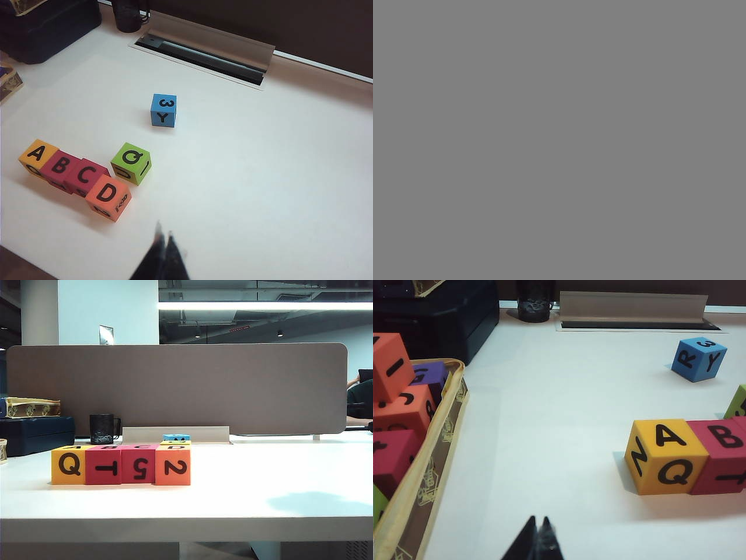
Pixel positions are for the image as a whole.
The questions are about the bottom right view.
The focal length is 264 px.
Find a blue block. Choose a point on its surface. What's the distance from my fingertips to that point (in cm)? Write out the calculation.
Where the fingertips would meet: at (538, 526), depth ≈ 9.5 cm
Blue block: at (699, 358), depth ≈ 40.0 cm
Ahead = object depth − fingertip depth = 40.0 − 9.5 = 30.5 cm
Right of the fingertips ≈ 21.1 cm
Down from the fingertips ≈ -13.2 cm
Distance = √(ahead² + right² + down²) = √(30.5² + 21.1² + (-13.2)²) = 39.4 cm
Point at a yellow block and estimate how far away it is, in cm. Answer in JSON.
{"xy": [667, 456], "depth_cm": 21.9}
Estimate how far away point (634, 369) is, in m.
0.45
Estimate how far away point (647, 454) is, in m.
0.23
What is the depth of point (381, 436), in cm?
21.9
